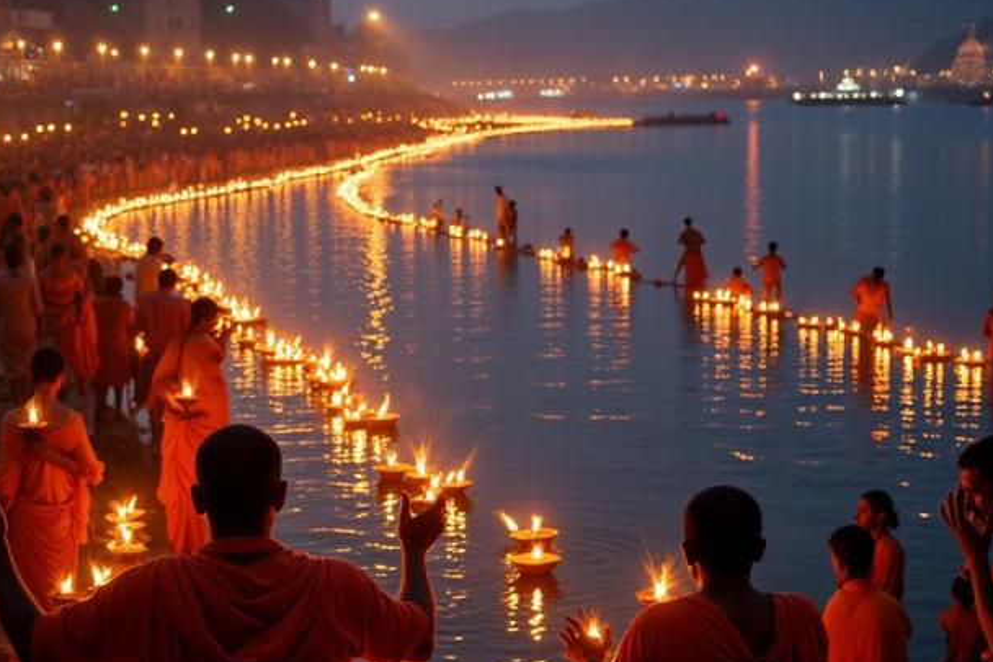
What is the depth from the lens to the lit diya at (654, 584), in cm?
600.6
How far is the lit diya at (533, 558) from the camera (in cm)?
1199.2
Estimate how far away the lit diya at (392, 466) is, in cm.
1478.1
